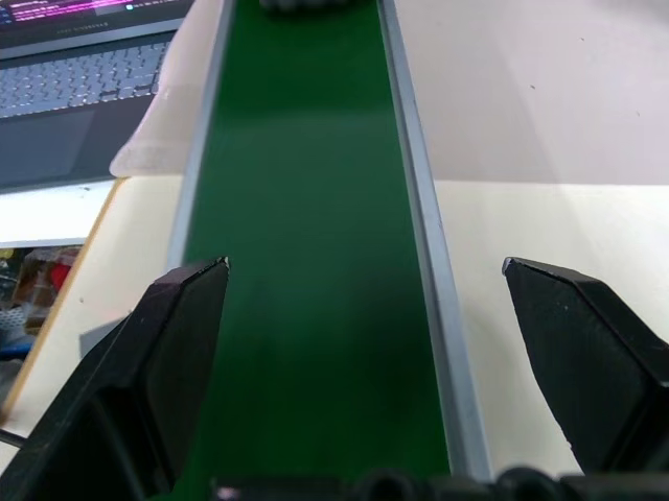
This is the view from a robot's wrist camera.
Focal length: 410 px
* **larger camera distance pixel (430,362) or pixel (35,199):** Pixel (35,199).
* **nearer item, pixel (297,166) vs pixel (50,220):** Pixel (297,166).
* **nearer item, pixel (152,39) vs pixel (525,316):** Pixel (525,316).
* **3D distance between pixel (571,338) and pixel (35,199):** 0.442 meters.
